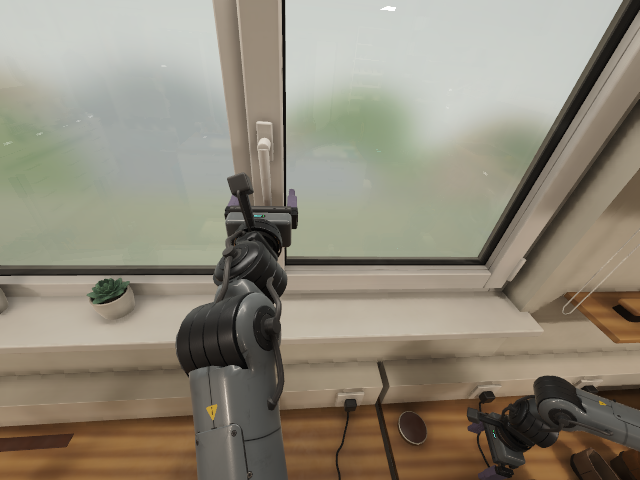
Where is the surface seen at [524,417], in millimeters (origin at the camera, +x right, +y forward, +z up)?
(436, 549, -379)

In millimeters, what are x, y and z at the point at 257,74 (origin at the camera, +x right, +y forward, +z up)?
(-100, 410, 264)

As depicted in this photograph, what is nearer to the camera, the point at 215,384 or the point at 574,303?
the point at 215,384

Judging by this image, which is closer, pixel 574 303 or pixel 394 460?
pixel 574 303

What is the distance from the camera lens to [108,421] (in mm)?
779

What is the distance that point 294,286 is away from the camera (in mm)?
704

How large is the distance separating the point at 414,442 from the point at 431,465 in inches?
2.61

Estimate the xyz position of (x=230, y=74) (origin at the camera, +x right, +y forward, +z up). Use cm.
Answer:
(-14.8, 42.6, 27.4)

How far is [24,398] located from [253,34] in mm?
1069

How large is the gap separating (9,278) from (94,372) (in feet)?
1.11

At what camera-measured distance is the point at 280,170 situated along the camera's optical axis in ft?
1.66

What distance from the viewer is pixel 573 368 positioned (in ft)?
2.92

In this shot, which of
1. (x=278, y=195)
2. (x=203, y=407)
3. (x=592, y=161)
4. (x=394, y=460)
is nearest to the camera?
(x=203, y=407)

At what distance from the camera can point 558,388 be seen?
0.52 m

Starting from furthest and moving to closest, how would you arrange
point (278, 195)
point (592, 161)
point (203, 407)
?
point (592, 161) > point (278, 195) > point (203, 407)

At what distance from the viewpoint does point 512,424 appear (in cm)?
56.7

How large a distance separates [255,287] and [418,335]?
0.55 metres

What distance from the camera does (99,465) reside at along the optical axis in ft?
2.29

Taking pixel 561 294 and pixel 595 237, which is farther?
pixel 561 294

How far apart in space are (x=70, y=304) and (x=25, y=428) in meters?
0.44

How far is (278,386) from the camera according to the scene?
8.77 inches

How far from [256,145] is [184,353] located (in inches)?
14.52

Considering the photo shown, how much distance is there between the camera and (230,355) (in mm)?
216
